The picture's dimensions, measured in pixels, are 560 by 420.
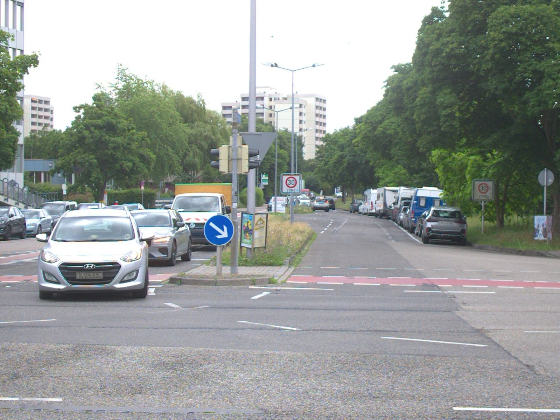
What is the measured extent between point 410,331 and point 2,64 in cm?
2207

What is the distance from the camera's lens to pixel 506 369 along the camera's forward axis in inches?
419

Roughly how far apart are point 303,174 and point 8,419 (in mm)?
48039

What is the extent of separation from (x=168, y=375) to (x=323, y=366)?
1491 mm

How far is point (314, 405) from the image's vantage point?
28.1ft

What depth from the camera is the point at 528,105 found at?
43.8 metres

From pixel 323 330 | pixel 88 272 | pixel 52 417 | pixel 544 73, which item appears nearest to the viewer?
pixel 52 417

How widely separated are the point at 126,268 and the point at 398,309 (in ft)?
15.3

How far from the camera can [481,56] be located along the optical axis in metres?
44.5

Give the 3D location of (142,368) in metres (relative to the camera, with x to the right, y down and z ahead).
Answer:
(-1.20, 1.37, 10.48)

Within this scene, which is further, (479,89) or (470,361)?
(479,89)

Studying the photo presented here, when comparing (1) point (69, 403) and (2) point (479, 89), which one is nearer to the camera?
(1) point (69, 403)

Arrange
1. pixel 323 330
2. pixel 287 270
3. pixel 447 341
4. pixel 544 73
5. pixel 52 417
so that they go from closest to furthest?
pixel 52 417 < pixel 447 341 < pixel 323 330 < pixel 287 270 < pixel 544 73

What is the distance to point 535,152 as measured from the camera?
45996 mm

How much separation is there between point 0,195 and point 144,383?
58847 mm

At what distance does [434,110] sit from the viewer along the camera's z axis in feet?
149

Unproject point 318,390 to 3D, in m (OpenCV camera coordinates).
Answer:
(0.30, 1.39, 9.36)

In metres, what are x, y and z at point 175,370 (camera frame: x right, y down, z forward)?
(-0.90, 1.38, 10.35)

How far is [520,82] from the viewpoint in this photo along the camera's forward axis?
43.5 metres

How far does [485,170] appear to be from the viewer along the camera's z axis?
55.2 metres

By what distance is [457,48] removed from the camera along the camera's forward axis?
44.5m

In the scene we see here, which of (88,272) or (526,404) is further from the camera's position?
(88,272)

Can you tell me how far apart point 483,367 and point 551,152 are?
120 ft
